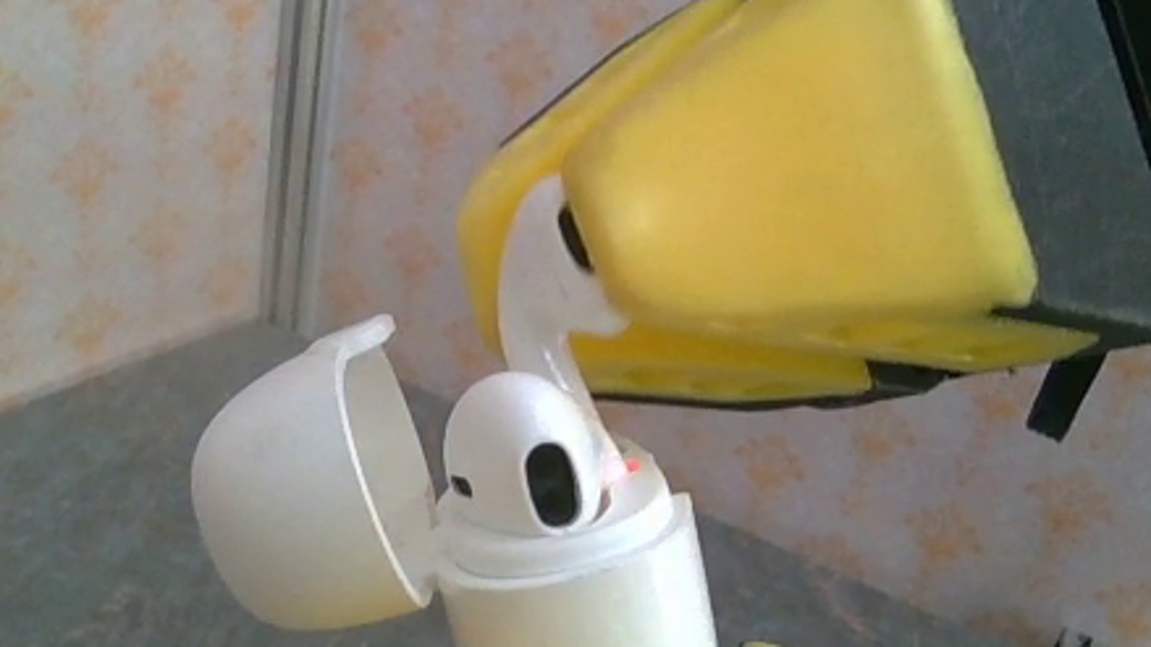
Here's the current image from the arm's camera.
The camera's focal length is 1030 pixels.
The distance of the lid seen at (308, 480) from the white earbud seen at (525, 459) is about 0.6 in.
In reality, the lid is 0.7 in wide.
The white earbud seen at (525, 459) measures 0.5 in across.
By my estimate, the lid is 2.8 in from the camera.
